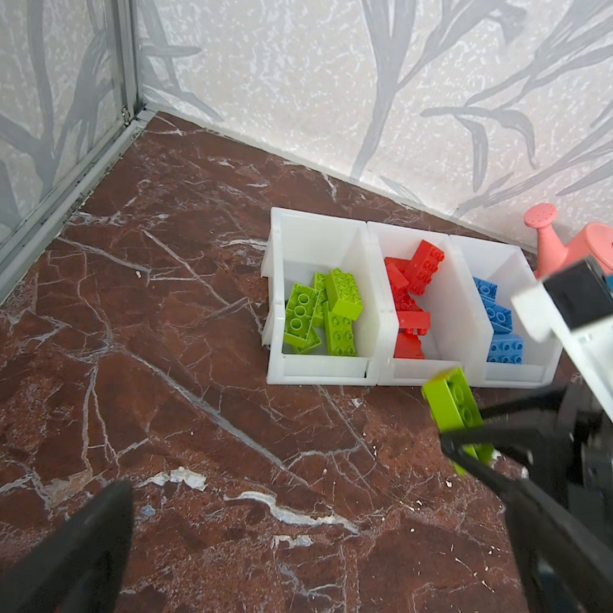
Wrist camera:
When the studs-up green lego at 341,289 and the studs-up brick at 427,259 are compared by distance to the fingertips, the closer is the studs-up green lego.
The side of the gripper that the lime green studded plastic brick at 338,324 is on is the right.
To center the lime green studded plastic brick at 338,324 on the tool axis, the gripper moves 0.027 m right and 0.140 m down.
